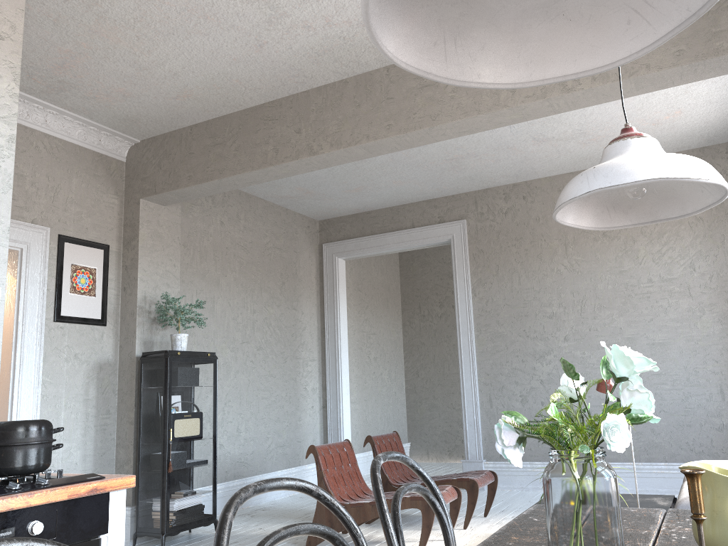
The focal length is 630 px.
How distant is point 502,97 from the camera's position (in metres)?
3.96

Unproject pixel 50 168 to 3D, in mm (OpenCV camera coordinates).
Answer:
(-2617, -801, 4842)

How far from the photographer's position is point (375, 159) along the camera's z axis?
6149 millimetres

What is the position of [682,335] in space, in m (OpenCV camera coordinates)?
(2.80, 0.60, 6.06)

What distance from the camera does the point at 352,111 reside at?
4.47 m

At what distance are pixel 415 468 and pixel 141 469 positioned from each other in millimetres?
3789

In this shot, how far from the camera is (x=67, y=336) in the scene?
15.7 feet

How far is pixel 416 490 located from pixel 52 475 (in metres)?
1.15

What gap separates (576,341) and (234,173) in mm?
3816

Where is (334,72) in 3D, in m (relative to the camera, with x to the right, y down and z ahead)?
(-0.40, -1.42, 4.45)

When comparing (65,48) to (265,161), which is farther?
(265,161)

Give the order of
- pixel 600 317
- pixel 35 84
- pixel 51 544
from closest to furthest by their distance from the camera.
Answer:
1. pixel 51 544
2. pixel 35 84
3. pixel 600 317

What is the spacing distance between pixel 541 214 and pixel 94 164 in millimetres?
4421

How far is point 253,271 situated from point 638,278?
13.2ft

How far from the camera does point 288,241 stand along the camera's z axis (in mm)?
7552

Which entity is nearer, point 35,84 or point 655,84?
point 655,84

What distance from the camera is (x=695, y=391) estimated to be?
5.94m

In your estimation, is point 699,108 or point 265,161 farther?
point 699,108

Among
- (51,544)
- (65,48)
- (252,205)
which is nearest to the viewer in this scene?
(51,544)

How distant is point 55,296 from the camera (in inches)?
186

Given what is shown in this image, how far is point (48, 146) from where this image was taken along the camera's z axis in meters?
4.85

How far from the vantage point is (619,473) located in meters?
6.11

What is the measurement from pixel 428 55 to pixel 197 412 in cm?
476
